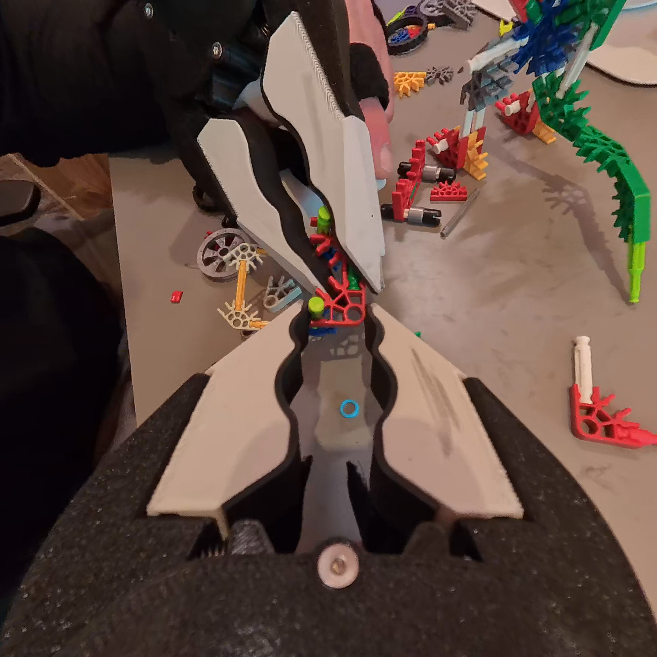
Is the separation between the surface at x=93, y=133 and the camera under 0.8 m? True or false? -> true
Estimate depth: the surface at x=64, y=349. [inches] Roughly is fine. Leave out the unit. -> 11
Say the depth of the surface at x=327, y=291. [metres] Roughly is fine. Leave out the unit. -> 0.15
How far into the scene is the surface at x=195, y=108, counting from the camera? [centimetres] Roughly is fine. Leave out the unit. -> 16
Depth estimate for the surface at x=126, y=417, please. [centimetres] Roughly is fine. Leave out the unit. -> 28
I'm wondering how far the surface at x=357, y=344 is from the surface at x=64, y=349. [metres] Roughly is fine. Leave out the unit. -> 0.24
